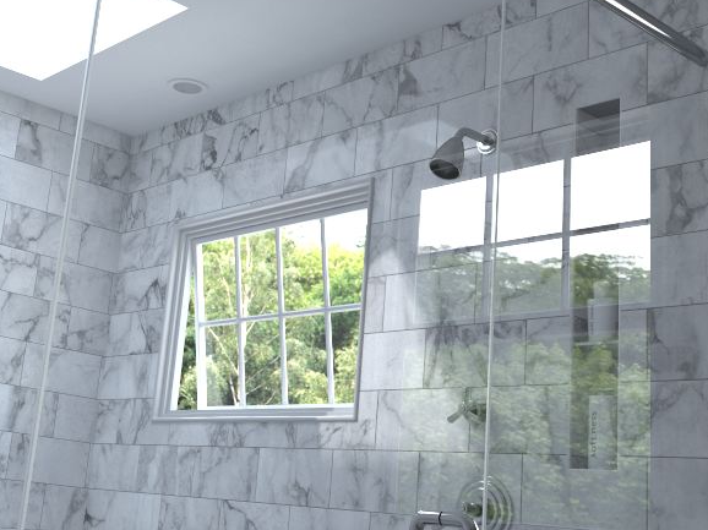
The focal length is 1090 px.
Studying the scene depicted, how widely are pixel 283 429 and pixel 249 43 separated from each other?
223 centimetres

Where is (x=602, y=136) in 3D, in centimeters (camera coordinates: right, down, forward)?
(133, -70, 601)

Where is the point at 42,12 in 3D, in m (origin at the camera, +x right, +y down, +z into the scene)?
(-1.82, -1.48, 6.16)

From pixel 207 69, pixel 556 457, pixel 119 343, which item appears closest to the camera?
pixel 556 457

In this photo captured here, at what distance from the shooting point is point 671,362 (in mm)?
5305

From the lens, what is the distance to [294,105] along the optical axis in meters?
6.06

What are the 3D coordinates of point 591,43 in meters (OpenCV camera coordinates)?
(1.32, -1.24, 6.17)

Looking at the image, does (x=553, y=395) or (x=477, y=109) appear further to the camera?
(x=477, y=109)

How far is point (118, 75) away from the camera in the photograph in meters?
6.00

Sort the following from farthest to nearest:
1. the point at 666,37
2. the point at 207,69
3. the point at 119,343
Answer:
the point at 207,69 → the point at 119,343 → the point at 666,37

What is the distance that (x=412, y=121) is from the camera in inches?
231

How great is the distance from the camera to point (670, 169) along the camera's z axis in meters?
5.91

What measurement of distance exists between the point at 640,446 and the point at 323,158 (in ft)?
7.03

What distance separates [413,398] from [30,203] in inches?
95.2

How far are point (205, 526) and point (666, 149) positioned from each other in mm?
3141

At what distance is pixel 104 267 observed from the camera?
592 cm

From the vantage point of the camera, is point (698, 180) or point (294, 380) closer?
point (294, 380)

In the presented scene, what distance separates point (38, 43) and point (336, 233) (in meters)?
2.09

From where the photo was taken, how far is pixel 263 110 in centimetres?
611

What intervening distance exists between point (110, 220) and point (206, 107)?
86 cm

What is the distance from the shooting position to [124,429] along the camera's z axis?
535cm

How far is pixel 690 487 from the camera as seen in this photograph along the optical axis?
4.99 meters

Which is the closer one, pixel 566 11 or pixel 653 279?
pixel 653 279
